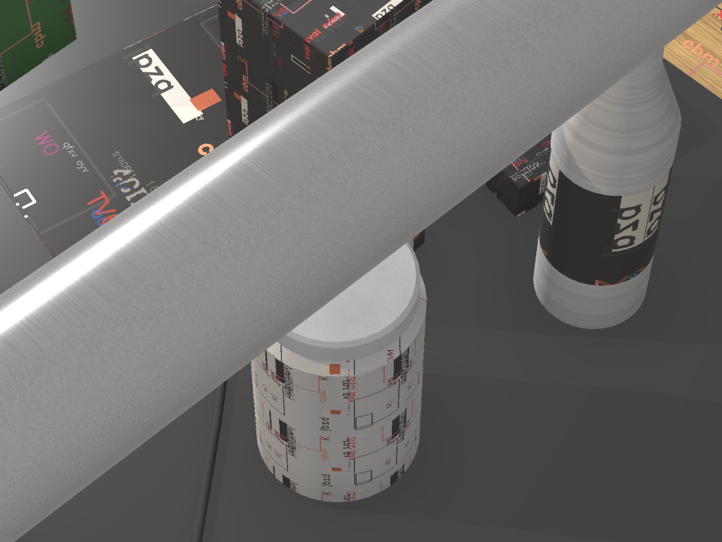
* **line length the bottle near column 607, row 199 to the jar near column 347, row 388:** 162 mm
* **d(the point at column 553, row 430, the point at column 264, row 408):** 158 mm
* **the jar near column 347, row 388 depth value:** 889 mm
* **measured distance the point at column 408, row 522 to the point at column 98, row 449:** 497 mm
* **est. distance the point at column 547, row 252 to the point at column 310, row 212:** 500 mm
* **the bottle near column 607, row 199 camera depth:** 950 mm
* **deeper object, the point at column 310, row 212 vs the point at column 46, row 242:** the point at column 46, row 242
